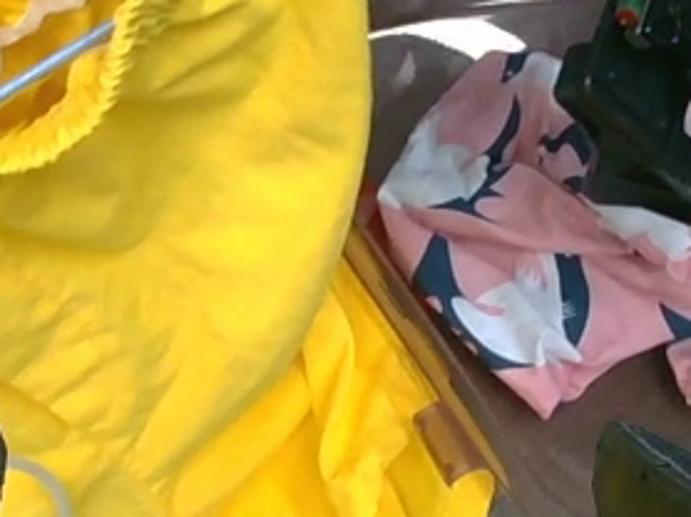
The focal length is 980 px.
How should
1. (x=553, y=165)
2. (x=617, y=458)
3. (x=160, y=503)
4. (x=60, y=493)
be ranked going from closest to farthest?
(x=617, y=458) → (x=60, y=493) → (x=160, y=503) → (x=553, y=165)

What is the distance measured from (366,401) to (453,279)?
8.0 centimetres

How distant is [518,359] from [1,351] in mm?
268

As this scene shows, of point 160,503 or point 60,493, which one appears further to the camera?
point 160,503

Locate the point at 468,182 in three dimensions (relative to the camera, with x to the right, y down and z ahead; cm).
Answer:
(6.7, -4.1, 53.5)

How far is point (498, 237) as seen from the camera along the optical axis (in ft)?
1.720

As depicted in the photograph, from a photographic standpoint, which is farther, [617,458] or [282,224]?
[282,224]

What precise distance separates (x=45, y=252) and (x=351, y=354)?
19.9cm

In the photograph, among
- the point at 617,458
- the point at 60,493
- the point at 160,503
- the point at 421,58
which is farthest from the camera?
the point at 421,58

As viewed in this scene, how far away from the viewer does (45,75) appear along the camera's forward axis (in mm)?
282

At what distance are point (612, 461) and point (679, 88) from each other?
0.253 meters

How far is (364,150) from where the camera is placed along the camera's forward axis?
36.6 cm

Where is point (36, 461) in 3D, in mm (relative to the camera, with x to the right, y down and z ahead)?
(-127, 83, 392)

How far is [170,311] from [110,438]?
6.5cm

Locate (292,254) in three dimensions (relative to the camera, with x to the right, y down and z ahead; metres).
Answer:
(-0.021, -0.001, 0.387)

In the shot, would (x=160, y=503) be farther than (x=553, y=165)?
No

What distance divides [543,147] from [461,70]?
9.9 cm

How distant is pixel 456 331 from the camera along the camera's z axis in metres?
0.512

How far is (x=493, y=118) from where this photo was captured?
55.2 cm

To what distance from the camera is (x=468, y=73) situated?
23.78 inches

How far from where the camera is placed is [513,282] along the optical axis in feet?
1.738

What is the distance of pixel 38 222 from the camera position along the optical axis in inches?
12.60

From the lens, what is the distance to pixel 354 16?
31.9 centimetres
